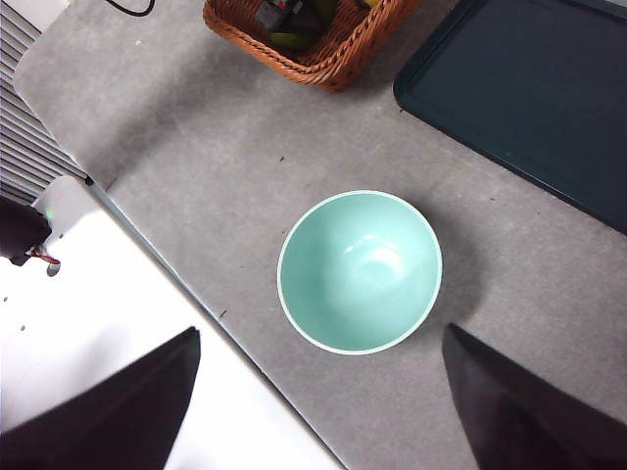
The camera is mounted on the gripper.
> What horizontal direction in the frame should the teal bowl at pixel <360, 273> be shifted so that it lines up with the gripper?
Left
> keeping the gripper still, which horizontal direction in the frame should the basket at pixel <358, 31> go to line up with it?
Left
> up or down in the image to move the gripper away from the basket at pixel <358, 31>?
Down
